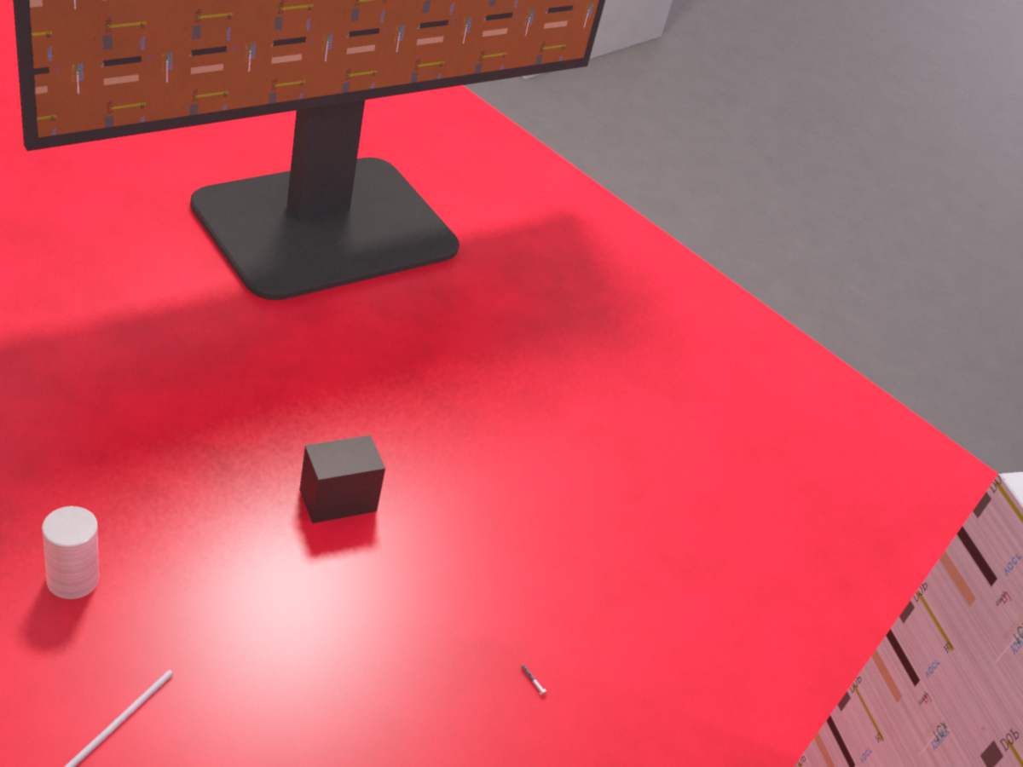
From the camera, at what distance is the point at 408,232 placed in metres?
1.182

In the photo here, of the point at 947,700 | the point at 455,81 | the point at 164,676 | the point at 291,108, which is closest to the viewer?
the point at 947,700

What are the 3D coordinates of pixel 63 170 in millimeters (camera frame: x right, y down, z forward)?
(-424, -202, 1159)

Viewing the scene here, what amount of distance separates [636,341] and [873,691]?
19.23 inches

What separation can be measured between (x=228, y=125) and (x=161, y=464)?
1.562 feet

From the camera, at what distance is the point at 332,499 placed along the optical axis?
2.961ft

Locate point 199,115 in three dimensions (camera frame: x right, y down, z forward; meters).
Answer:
(-0.256, -0.220, 1.006)

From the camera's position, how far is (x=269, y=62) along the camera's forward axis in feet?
3.311

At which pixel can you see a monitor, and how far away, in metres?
[279, 70], 1.020 metres

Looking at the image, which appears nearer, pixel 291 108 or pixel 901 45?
pixel 291 108

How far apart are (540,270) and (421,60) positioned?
232 millimetres

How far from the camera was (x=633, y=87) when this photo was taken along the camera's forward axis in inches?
127.74

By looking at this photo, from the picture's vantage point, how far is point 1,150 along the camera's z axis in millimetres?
1162

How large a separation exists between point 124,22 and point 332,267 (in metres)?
0.292

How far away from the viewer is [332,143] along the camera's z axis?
1119 mm

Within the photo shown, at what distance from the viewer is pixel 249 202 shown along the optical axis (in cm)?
116.5

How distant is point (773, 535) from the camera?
39.42 inches
